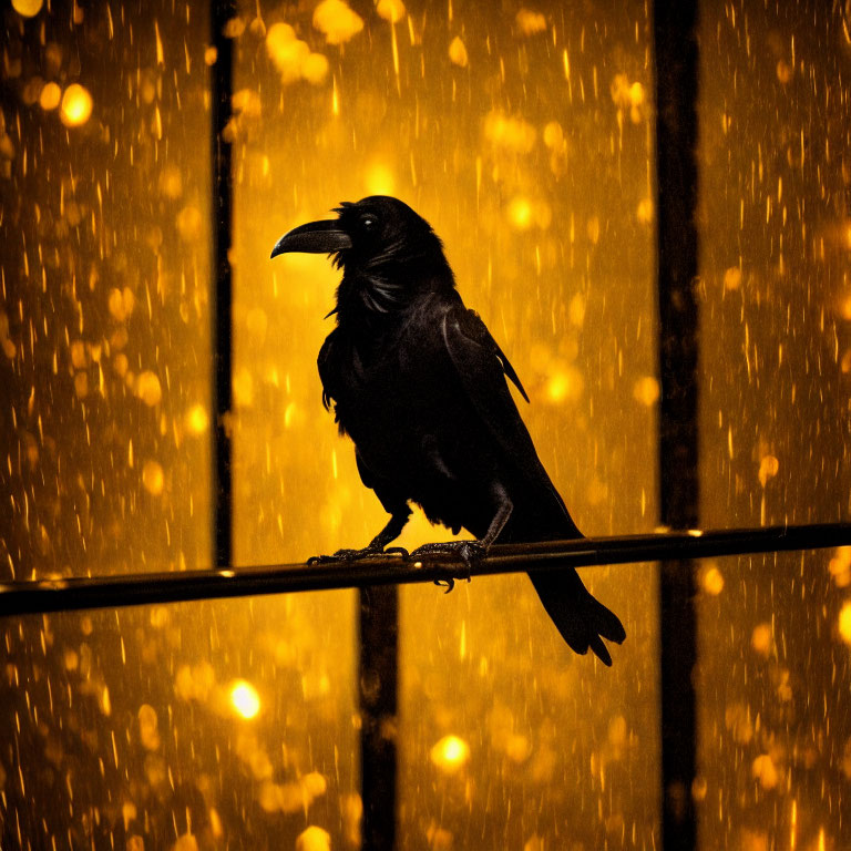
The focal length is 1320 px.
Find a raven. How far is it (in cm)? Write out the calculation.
Pixel: (434, 405)
Opposite edges: (335, 212), (607, 664)
Apparent span = √((607 - 335)² + (664 - 212)²) = 528 px
Physical span ≈ 43.0 cm
Depth = focal length · physical span / apparent span = 1320 · 43.0 / 528 = 107.5 cm
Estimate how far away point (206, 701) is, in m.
1.14
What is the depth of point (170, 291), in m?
1.14
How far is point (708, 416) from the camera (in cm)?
132.9
